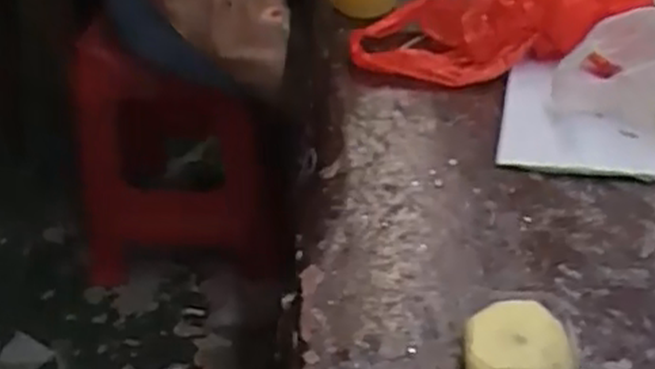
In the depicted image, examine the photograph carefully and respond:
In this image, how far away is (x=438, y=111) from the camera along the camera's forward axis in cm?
70.8

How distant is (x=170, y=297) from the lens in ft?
5.113

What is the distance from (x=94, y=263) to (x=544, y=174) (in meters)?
1.188

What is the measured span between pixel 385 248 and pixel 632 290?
0.167 meters

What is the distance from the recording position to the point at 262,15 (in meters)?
1.226

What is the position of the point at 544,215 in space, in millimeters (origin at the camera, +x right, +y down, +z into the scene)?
(161, 23, 594)

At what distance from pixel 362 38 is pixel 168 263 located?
899 mm

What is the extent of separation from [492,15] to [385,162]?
20.0cm

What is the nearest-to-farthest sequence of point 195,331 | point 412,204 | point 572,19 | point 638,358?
point 638,358, point 412,204, point 572,19, point 195,331

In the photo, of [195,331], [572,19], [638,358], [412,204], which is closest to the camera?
[638,358]

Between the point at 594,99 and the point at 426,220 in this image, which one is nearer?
the point at 426,220

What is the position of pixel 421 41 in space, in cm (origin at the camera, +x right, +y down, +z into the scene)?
(9.4, -14.4, 81.6)

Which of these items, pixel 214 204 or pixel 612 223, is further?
pixel 214 204

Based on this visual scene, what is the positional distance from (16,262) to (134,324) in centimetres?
30.9

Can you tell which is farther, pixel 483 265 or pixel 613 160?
pixel 613 160

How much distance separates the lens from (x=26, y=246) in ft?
5.598

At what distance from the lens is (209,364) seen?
141.5cm

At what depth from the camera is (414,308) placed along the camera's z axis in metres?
0.522

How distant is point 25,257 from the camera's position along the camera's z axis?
166.5 centimetres

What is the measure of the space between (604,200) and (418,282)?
17.6 centimetres

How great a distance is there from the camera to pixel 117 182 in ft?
5.125

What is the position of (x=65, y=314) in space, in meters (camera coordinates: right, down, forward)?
(-0.489, 0.243, 1.521)

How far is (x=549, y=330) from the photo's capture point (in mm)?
481
